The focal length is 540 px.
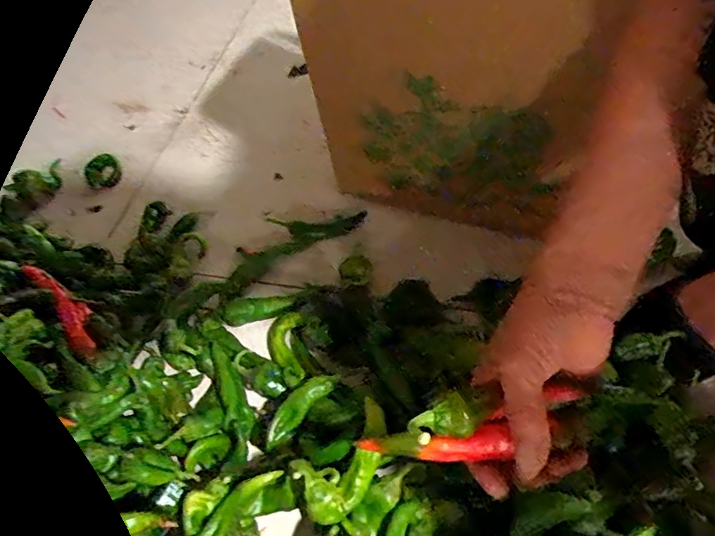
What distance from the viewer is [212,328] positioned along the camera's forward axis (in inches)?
22.76

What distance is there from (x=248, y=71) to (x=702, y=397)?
0.868 meters

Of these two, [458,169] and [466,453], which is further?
[458,169]

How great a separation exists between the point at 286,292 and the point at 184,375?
0.137 m

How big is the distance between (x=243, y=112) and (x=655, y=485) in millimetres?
976

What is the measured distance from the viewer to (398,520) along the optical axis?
1.322 ft

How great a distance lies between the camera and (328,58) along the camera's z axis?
530 mm

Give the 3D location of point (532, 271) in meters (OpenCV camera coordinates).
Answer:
(0.177, 0.003, 0.552)

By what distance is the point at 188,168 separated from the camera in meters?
0.769

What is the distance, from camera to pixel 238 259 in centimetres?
64.6

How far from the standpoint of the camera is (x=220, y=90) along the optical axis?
1.007 metres

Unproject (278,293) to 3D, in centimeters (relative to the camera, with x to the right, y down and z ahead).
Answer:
(-8.9, 2.9, 61.0)

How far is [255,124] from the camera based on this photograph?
1186 millimetres

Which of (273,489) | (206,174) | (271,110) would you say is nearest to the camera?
(273,489)

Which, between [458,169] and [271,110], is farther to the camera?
[271,110]

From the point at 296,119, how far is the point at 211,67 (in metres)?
0.299

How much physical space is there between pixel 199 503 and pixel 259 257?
0.296 m

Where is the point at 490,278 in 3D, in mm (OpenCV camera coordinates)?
(136, 11, 555)

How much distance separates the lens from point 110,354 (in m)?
0.539

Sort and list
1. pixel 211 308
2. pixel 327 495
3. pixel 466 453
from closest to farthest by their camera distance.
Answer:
pixel 466 453 < pixel 327 495 < pixel 211 308

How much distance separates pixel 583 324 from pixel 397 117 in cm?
30.4

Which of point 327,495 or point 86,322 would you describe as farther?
point 86,322

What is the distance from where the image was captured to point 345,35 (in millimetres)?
511
